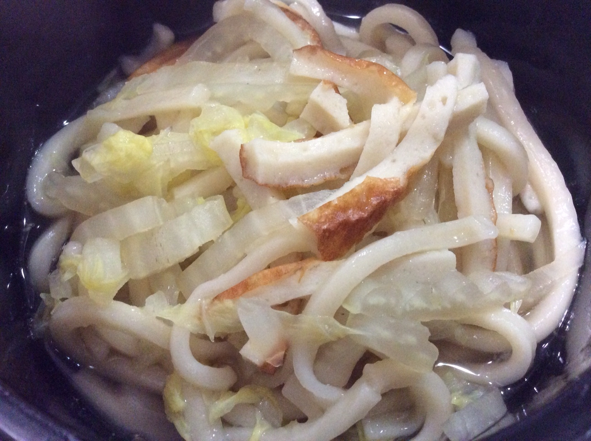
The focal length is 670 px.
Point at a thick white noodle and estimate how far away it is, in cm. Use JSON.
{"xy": [539, 181], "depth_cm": 15.5}
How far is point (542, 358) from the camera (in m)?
0.145
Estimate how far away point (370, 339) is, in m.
0.125
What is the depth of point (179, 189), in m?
0.142
